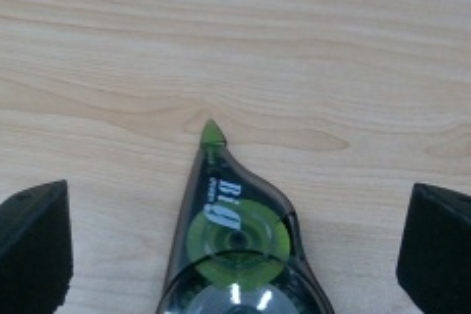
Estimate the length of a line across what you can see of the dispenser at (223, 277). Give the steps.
Actual size ~ 4.7 cm
Edges: (167, 264), (328, 301)
Apparent size = sqrt((328 - 167)**2 + (301 - 264)**2) = 165 px
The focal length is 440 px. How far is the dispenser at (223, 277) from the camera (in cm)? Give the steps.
Depth = focal length * actual size / apparent size = 440 * 4.7 / 165 = 12.5 cm
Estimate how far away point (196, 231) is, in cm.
13.6
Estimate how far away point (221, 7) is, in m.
0.227
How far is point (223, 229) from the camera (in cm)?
13.5
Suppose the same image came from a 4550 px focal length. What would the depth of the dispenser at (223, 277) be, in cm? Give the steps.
Depth = focal length * actual size / apparent size = 4550 * 4.7 / 165 = 129.6 cm
